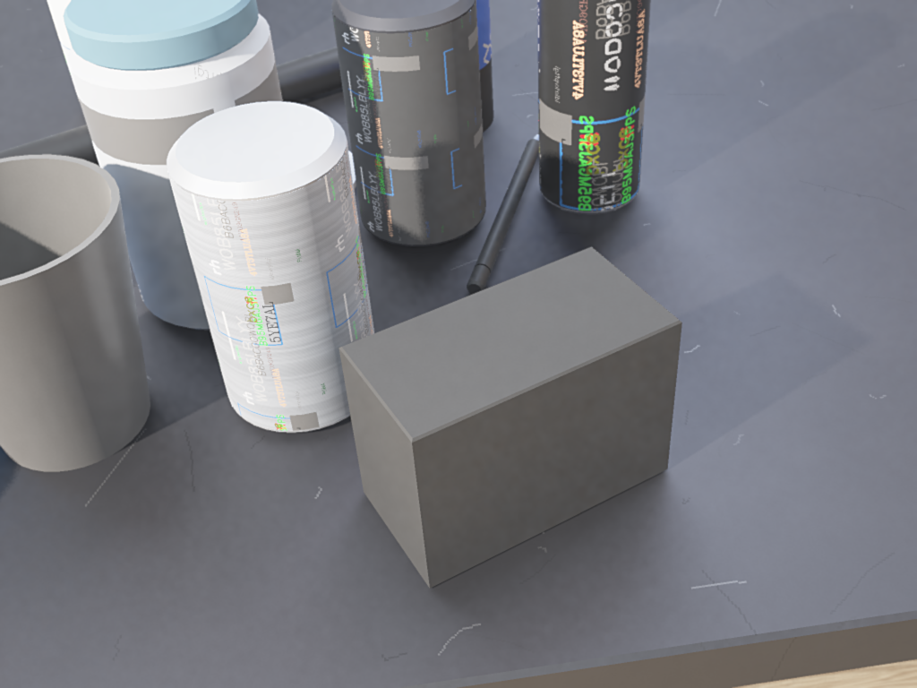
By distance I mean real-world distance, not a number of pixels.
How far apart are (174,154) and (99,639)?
174 mm

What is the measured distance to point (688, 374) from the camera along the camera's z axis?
1.522 feet

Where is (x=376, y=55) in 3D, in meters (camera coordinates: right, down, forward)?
(-0.036, -0.128, 0.476)

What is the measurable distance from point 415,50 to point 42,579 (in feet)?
0.870

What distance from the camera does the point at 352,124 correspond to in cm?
51.5

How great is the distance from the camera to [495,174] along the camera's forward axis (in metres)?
0.596

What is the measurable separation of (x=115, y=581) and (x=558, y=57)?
30.2 centimetres

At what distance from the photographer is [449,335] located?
37.4 centimetres

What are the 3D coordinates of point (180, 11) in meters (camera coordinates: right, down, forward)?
(-0.110, -0.131, 0.424)

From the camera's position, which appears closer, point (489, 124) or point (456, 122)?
point (456, 122)

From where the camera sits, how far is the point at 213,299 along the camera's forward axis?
41.0 cm

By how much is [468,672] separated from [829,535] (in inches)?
5.60

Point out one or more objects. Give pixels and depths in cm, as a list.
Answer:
- can (414, 116): 49.4 cm
- box (512, 409): 35.3 cm

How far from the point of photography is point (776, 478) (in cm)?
41.6

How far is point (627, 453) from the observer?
1.317 ft

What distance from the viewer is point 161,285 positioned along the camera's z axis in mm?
487

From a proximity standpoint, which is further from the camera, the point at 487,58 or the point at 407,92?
the point at 487,58

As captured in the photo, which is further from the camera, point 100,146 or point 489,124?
point 489,124
